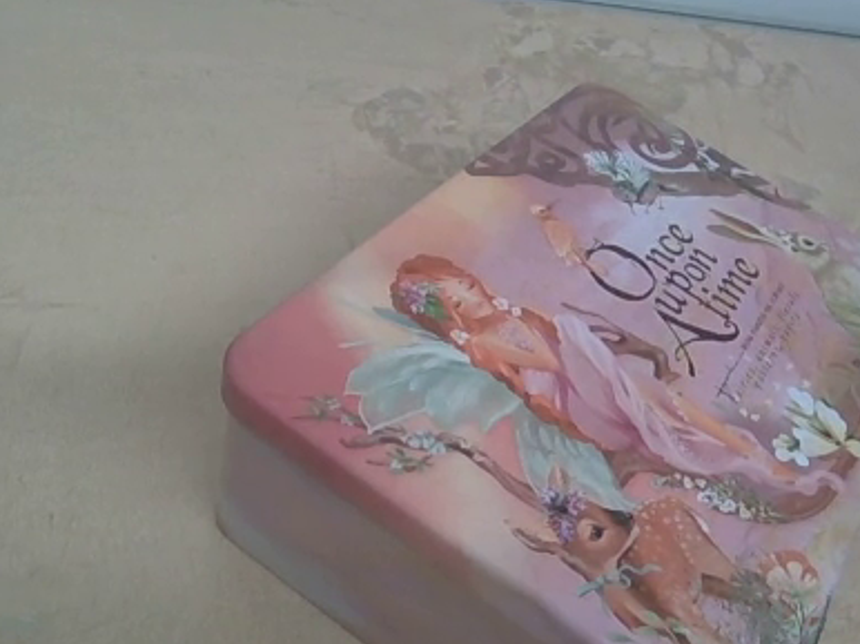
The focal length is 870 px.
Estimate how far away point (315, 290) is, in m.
0.261
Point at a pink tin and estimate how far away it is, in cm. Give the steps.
Position in the image: (600, 444)
Opposite edges: (307, 286), (836, 582)
Span in pixels = √((836 − 307)² + (582 − 286)²) = 606 px
Real span ≈ 17.8 cm
Depth = focal length × real span / span in pixels = 870 × 17.8 / 606 = 25.6 cm
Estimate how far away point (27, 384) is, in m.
0.311
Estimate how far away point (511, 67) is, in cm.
54.1
